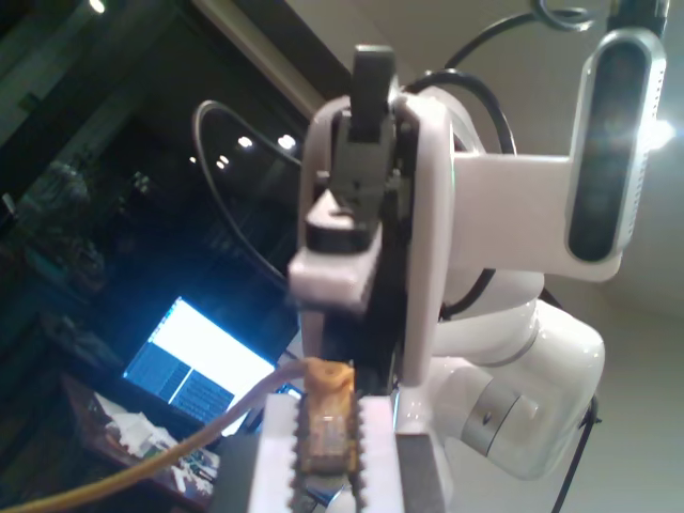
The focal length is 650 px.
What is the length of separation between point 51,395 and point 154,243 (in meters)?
1.016

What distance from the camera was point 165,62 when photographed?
3.035 metres

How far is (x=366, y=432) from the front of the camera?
11.8 cm

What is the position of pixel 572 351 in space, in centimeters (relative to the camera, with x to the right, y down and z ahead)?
(18.1, 7.1, 51.9)

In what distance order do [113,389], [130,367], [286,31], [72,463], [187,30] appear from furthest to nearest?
[187,30]
[286,31]
[113,389]
[130,367]
[72,463]

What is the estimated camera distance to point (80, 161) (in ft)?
9.798

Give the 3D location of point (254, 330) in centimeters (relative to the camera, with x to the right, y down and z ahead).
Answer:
(-44.2, 34.7, 325.7)

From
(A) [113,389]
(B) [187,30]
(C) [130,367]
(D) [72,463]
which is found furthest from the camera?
(B) [187,30]

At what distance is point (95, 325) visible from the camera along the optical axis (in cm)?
300.3

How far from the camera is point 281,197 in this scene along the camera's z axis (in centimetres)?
346.3

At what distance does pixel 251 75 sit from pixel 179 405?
1687mm

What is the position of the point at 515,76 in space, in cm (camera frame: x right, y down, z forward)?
(66.3, -71.2, 252.6)

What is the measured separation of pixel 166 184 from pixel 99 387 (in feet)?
3.453

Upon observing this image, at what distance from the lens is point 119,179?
3051 mm

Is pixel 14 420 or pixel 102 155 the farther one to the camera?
pixel 102 155

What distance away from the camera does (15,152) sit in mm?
2864

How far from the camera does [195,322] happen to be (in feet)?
7.295

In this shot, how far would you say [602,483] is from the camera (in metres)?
3.211

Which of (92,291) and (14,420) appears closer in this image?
(14,420)

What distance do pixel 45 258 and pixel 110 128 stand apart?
65.5 cm

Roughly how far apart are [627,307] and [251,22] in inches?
100.13

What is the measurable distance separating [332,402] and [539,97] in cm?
264.7
